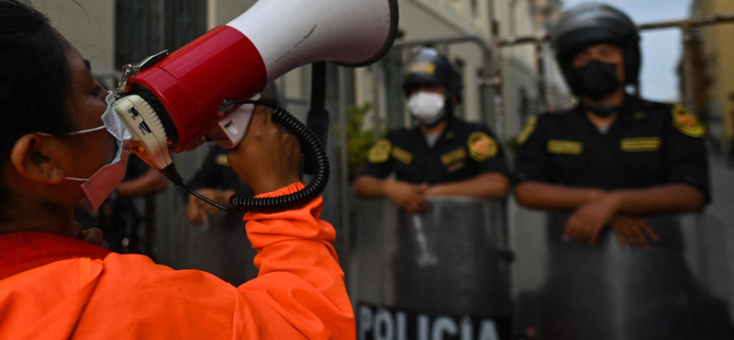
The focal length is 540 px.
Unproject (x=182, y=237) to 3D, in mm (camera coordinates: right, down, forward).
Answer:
(-881, 322, 2559)

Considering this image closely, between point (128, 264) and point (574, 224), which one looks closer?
point (128, 264)

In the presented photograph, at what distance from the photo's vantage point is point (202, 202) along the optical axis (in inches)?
87.8

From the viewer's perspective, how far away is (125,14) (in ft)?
4.79

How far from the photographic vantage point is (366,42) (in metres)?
1.07

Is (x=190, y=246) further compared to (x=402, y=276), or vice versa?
(x=402, y=276)

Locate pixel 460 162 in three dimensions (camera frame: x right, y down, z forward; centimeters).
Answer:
(54, -5, 311)

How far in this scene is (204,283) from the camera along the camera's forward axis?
0.81 m

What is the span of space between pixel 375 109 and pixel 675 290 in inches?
98.8

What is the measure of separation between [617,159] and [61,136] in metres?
2.32

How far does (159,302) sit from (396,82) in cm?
397

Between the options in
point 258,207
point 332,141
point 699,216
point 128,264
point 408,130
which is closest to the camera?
point 128,264

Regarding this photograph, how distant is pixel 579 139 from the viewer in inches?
101

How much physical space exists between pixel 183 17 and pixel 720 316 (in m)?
2.27

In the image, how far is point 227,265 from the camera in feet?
6.86

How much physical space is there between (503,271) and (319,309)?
225cm

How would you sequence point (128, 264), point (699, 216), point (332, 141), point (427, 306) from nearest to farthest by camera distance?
point (128, 264) → point (332, 141) → point (699, 216) → point (427, 306)

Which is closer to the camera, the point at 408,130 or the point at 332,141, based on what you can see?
the point at 332,141

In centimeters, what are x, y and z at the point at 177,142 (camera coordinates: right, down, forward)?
(-31, -4, 88)

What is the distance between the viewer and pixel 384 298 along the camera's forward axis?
289cm

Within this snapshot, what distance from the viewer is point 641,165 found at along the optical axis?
2422mm

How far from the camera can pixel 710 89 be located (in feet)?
52.2

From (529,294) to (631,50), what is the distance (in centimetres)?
130
